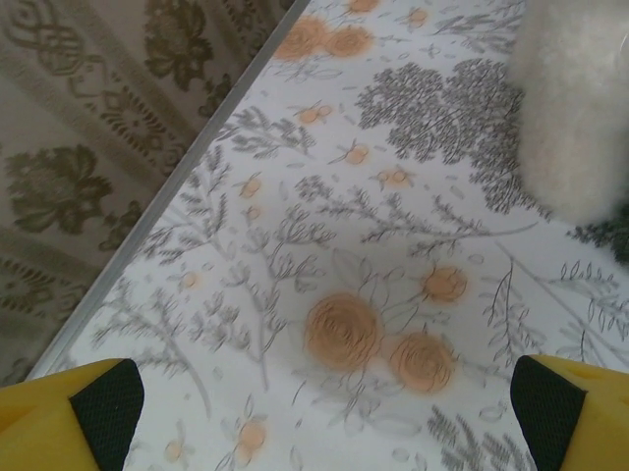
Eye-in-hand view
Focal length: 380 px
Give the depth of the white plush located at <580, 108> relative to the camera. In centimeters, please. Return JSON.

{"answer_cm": 15.0}

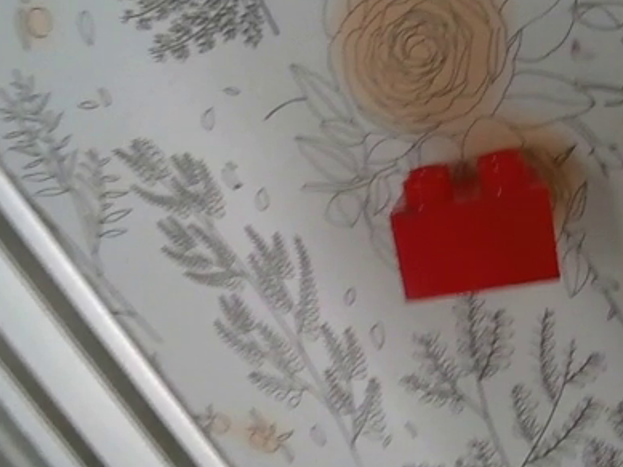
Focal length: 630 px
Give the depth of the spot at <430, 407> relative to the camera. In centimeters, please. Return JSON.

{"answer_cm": 16.9}

